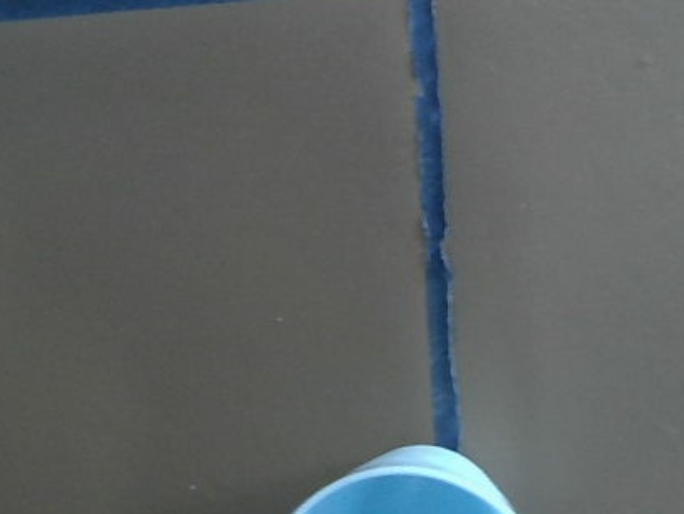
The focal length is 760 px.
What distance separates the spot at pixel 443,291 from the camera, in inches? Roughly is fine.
Roughly 11in
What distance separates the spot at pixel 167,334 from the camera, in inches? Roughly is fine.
Roughly 12in
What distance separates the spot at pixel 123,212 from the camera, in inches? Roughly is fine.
Roughly 12in
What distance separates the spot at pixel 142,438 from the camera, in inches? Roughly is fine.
Roughly 12in
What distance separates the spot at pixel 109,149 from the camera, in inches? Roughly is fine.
Roughly 12in
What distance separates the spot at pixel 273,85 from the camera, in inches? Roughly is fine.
Roughly 12in
